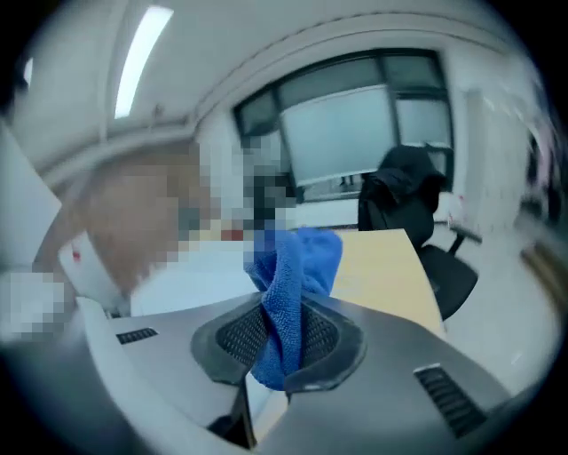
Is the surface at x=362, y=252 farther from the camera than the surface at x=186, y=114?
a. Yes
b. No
b. No
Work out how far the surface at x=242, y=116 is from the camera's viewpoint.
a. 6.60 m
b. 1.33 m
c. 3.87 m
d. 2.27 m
d. 2.27 m
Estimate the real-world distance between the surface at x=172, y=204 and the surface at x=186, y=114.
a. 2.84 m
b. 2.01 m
b. 2.01 m
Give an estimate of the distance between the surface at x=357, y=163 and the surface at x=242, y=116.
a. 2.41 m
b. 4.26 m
a. 2.41 m
